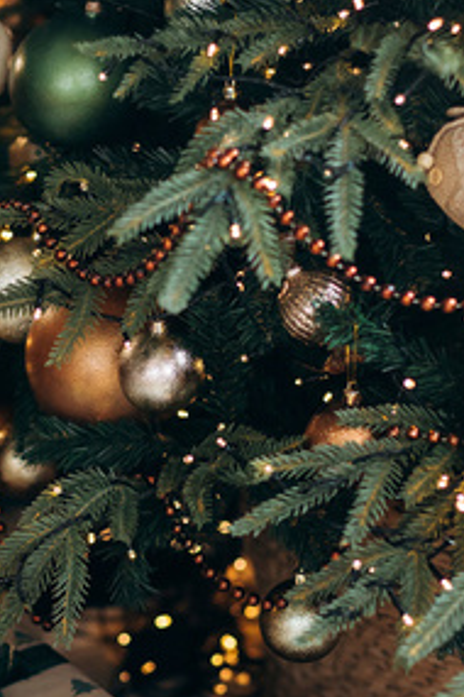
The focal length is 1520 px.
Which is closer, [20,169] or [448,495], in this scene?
[448,495]

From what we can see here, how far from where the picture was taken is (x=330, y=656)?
1418 mm

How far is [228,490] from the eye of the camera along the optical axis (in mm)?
1257

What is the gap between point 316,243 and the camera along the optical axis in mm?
1082

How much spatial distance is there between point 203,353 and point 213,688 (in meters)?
0.53

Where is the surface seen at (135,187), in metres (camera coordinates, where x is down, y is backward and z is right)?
(-0.12, -1.17, -0.07)

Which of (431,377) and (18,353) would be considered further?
(18,353)

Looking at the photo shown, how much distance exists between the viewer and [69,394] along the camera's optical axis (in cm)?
122

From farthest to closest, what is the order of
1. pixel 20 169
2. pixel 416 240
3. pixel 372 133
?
pixel 20 169 > pixel 416 240 > pixel 372 133

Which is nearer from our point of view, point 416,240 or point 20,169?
point 416,240

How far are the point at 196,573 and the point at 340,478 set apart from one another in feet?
1.73

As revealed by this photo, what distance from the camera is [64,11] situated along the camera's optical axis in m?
1.20

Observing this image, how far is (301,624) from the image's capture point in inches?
46.2

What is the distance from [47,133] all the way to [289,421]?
0.31 metres

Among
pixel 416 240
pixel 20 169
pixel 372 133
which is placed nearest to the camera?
pixel 372 133

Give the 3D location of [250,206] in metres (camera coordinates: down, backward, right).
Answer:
(-0.09, -0.95, 0.01)

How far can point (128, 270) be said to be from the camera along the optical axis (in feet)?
3.91

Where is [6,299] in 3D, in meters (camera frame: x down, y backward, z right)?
(-0.04, -1.22, -0.18)

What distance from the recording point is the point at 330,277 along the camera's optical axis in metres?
1.13

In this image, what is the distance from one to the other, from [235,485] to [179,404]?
8cm

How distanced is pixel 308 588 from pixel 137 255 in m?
0.30

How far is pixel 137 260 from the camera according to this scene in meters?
1.19

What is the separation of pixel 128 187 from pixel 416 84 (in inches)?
9.9
